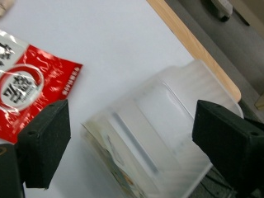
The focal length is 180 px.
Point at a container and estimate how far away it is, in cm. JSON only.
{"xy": [164, 124], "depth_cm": 33.8}
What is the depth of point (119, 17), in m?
0.402
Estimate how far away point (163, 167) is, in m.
0.304
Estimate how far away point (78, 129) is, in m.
0.283
